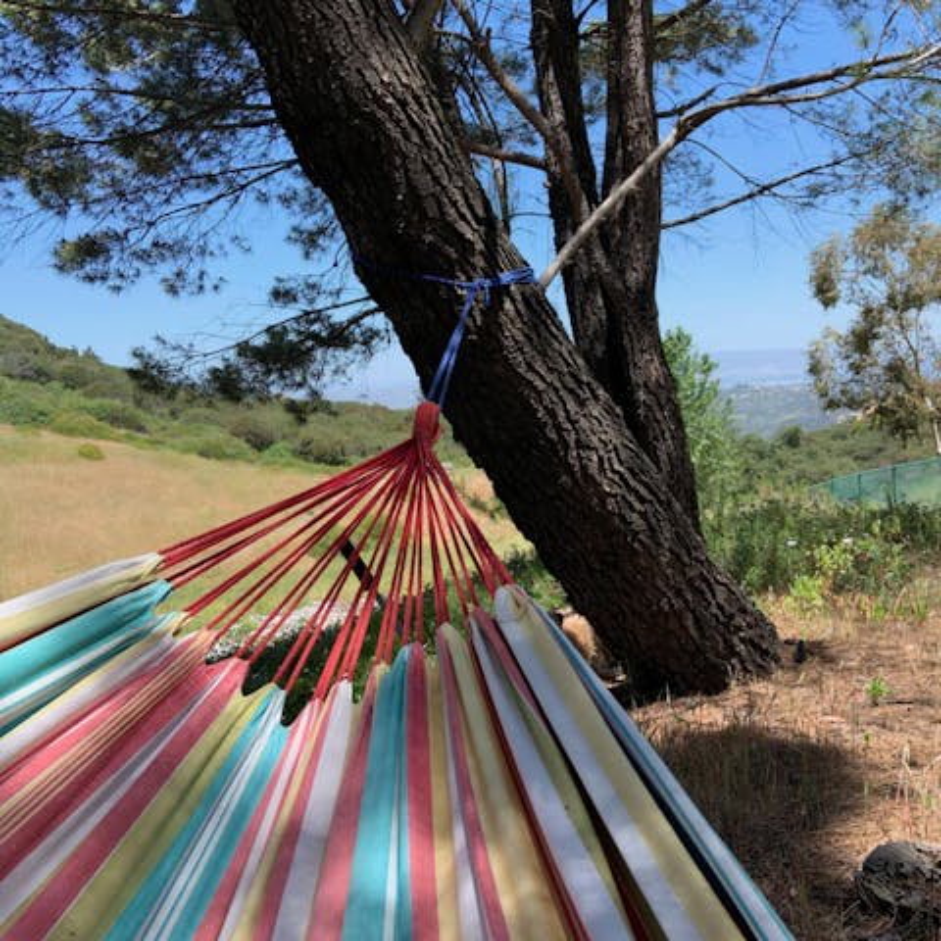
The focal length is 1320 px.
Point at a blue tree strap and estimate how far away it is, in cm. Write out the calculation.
Position in the image: (461, 318)
Endpoints: (428, 398), (467, 281)
Apparent size = sqrt((467 - 428)**2 + (398 - 281)**2) = 123 px
Physical size ~ 28.0 cm
Depth = focal length * physical size / apparent size = 1320 * 28.0 / 123 = 300.5 cm
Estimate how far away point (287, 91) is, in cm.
288.7
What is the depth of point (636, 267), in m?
3.549
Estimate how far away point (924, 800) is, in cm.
290.7
